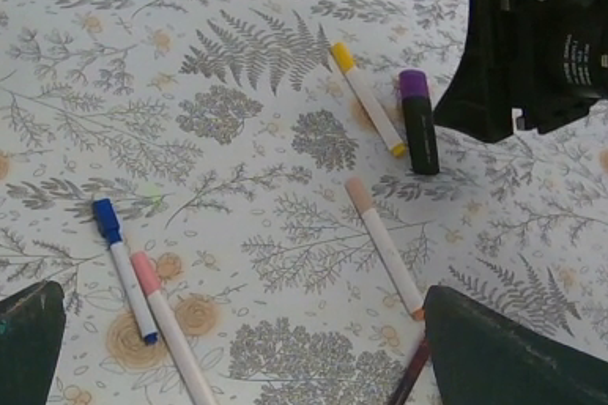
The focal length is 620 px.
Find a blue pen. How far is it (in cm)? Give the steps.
Pixel: (109, 226)
Endpoints: (99, 200), (156, 341)
Apparent size = √((156 − 99)² + (341 − 200)²) = 152 px
Real size ≈ 10.3 cm
Depth = focal length × real size ÷ apparent size = 620 × 10.3 ÷ 152 = 42.0 cm
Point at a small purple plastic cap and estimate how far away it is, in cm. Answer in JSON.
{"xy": [413, 85], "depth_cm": 55.4}
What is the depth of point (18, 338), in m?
0.12
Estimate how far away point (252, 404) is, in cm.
39.4
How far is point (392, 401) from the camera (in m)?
0.41
